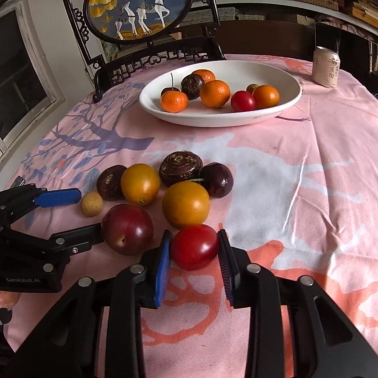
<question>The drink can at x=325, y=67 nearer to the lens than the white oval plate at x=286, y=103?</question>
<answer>no</answer>
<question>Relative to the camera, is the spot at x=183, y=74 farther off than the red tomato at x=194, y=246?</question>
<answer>yes</answer>
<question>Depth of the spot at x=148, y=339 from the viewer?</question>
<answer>9.1 centimetres</answer>
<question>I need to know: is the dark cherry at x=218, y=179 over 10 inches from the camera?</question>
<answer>no</answer>
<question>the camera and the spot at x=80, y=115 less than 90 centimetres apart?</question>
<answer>yes</answer>
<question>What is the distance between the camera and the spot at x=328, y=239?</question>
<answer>10.3 centimetres</answer>
